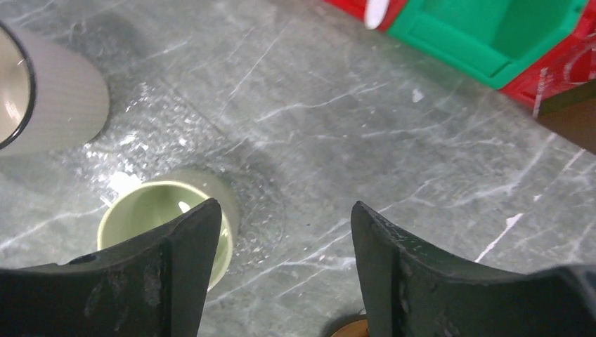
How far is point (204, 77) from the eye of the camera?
0.910 ft

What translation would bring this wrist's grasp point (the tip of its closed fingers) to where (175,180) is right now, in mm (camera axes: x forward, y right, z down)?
(58, -77, -11)

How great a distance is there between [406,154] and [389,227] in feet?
0.715

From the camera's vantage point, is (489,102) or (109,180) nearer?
(109,180)

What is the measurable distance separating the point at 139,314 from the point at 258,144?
0.737 ft

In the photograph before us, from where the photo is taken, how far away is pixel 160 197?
0.925ft

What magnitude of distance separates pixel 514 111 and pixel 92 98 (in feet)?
1.304

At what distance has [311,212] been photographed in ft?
0.998

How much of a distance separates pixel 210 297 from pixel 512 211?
1.095ft

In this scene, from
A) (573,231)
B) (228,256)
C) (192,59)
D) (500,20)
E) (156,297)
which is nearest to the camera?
(156,297)

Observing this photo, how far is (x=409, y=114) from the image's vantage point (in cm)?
30.3

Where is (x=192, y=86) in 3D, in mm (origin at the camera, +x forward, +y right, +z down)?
(277, -96, -77)

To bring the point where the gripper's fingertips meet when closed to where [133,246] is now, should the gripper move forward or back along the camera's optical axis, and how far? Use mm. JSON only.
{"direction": "back", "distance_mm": 62}

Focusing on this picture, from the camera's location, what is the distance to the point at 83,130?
0.785 ft

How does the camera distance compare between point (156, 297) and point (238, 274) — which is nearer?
point (156, 297)

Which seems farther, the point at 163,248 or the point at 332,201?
the point at 332,201

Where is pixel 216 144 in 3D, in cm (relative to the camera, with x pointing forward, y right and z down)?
(28.5, -7.6, -2.5)

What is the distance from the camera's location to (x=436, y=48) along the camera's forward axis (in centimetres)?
26.2

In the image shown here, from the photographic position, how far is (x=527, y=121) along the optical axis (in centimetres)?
31.8

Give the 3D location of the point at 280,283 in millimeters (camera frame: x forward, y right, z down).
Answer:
(310, -17, 116)

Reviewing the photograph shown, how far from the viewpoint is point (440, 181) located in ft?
1.034

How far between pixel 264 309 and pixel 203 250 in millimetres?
220

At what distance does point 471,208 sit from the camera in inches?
12.72

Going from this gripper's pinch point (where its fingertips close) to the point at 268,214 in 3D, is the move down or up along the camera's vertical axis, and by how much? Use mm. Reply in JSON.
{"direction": "down", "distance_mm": 26}

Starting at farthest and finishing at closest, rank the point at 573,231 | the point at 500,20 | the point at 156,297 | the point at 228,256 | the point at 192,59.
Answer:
the point at 573,231
the point at 500,20
the point at 192,59
the point at 228,256
the point at 156,297

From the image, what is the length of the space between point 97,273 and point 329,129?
9.99 inches

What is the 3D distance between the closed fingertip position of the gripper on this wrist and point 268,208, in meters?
0.152
